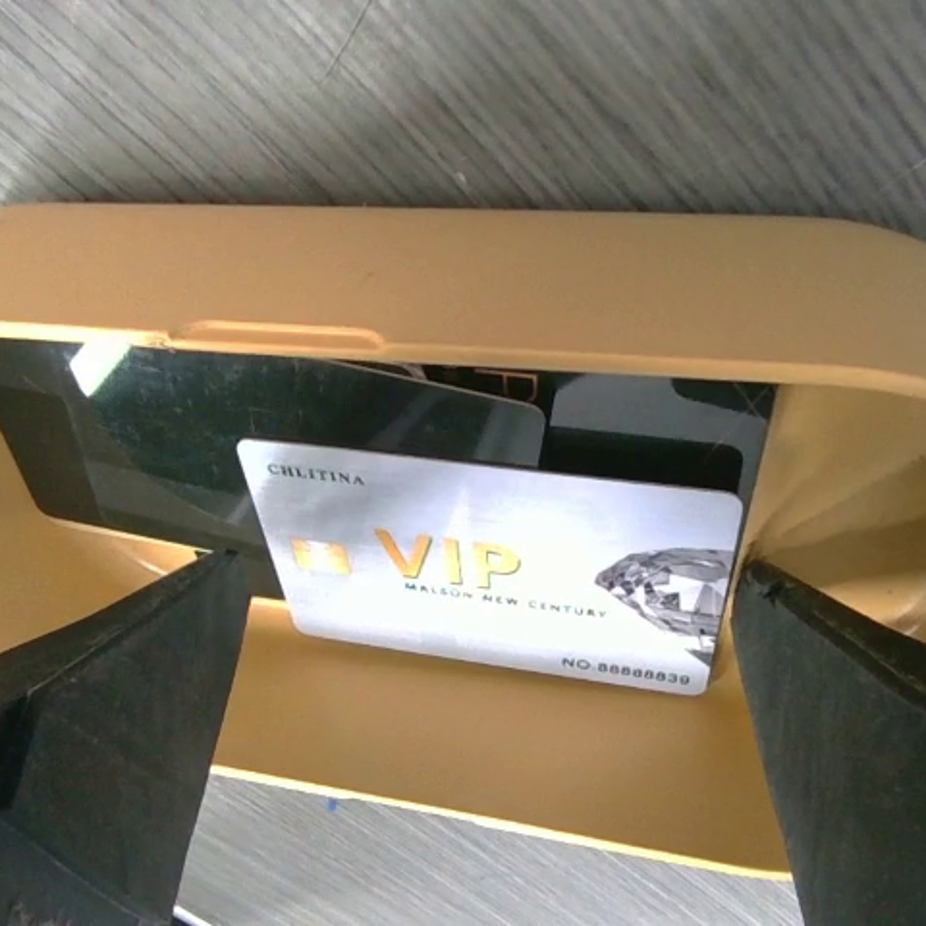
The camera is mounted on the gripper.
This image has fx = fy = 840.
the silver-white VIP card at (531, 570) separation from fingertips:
0.009 m
